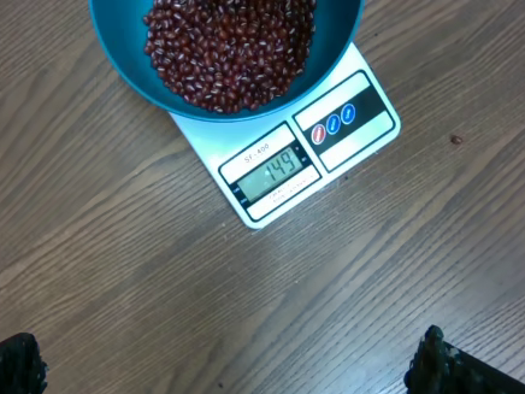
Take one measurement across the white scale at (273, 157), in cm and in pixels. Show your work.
Real size ≈ 15.5 cm
Edge pixels: (211, 175), (370, 69)
Apparent size = √((370 - 211)² + (175 - 69)²) = 191 px
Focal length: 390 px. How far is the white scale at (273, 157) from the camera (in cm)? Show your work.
Distance from the camera = focal length · real size / apparent size = 390 · 15.5 / 191 = 31.6 cm
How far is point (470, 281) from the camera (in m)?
0.337
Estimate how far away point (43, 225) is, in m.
0.348
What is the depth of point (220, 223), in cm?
34.3
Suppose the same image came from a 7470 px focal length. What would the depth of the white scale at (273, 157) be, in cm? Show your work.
Distance from the camera = focal length · real size / apparent size = 7470 · 15.5 / 191 = 606.2 cm
